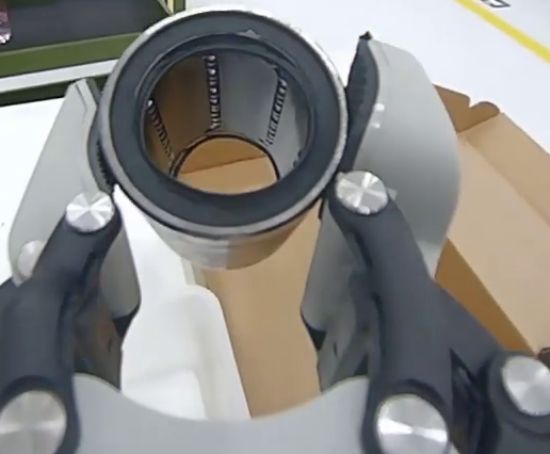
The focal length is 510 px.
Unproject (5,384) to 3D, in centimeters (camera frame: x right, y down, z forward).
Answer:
(-3.4, 2.0, 6.9)

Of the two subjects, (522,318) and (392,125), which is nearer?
(392,125)

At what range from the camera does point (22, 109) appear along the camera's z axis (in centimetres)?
63.4

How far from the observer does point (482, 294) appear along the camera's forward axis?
43.9 centimetres

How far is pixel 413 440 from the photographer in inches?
2.56

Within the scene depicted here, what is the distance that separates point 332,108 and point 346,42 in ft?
6.46

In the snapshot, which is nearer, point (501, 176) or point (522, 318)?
point (522, 318)

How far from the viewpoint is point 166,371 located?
0.44 m

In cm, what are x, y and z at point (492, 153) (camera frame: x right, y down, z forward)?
(27.2, -8.9, 65.2)

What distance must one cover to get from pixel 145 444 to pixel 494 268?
44.3 cm

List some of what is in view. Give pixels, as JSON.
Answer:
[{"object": "cylinder", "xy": [224, 139]}]

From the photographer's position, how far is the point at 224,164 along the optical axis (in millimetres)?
590

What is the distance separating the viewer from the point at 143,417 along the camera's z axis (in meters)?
0.07

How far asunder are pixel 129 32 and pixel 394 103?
1115 millimetres

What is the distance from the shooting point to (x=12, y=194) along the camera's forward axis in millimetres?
546

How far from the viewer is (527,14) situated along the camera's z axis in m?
2.21

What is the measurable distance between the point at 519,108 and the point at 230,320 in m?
1.58

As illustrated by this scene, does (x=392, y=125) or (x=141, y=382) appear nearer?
(x=392, y=125)
